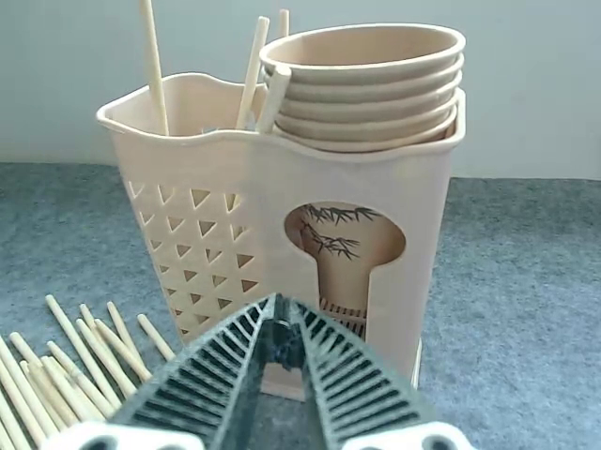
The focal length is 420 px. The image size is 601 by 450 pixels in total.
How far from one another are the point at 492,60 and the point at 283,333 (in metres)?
0.373

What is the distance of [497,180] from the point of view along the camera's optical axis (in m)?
0.447

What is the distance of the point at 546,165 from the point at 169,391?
0.452 metres

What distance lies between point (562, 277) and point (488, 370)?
0.114m

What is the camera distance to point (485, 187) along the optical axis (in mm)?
436

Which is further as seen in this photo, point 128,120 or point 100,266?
point 100,266

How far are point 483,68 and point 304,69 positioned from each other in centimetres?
32.5

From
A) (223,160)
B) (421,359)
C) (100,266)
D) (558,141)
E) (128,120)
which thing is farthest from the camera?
(558,141)

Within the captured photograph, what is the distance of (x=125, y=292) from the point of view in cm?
32.0

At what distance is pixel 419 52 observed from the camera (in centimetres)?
17.5

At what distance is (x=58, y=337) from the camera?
28.5 centimetres

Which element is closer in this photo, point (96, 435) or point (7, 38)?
point (96, 435)

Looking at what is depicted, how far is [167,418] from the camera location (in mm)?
83

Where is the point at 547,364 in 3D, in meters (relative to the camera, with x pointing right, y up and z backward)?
(0.140, -0.083, -0.253)

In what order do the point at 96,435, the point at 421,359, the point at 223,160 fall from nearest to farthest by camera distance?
the point at 96,435 < the point at 223,160 < the point at 421,359

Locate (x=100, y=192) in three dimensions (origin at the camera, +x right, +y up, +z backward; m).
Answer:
(-0.227, 0.036, -0.457)

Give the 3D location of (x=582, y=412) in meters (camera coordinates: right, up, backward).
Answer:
(0.145, -0.100, -0.226)

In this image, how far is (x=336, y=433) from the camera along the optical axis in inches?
3.15

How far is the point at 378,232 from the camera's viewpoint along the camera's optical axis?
0.167 meters

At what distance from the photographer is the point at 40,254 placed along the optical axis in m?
0.367

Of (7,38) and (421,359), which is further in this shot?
(7,38)

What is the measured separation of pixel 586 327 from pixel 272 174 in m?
0.241

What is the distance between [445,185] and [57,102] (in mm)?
493
